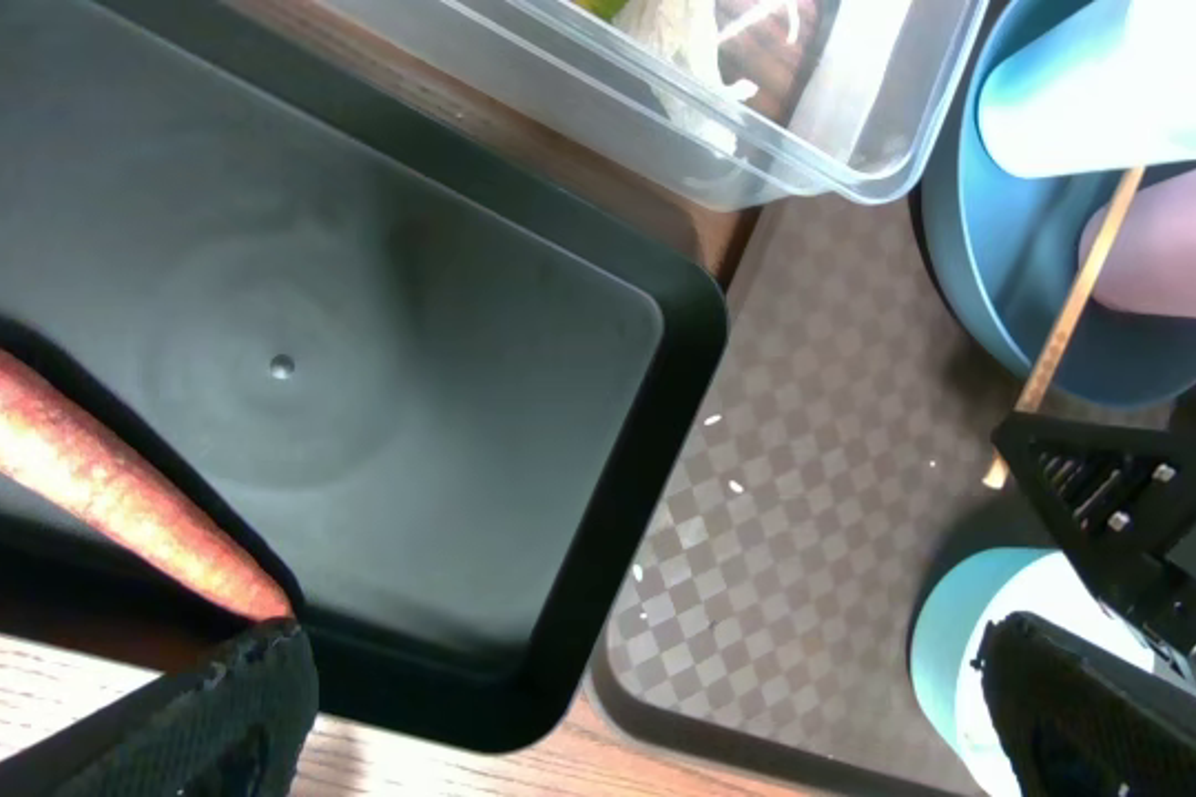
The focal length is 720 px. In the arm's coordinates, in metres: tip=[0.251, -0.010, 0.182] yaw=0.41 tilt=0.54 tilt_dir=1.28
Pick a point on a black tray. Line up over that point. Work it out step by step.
Black tray: at (395, 350)
Going straight down, the gripper lands at: (459, 461)
Error right in the picture ≈ -0.023 m
Error up in the picture ≈ 0.042 m
Picture right, in the arm's axes = (cos(yaw), sin(yaw)) = (cos(0.41), sin(0.41)) = (0.917, 0.399)
Picture up, in the arm's axes = (-sin(yaw), cos(yaw)) = (-0.399, 0.917)
Move = error right · picture right + error up · picture up = -0.023 · (0.917, 0.399) + 0.042 · (-0.399, 0.917) = (-0.038, 0.029) m
New position = tip + move = (0.251, -0.010) + (-0.038, 0.029) = (0.213, 0.019) m
Length of the move = √((-0.038)² + 0.029²) = 0.048 m
Lined up before moving (within 0.02 m)? 0.048 ≥ 0.02, so no
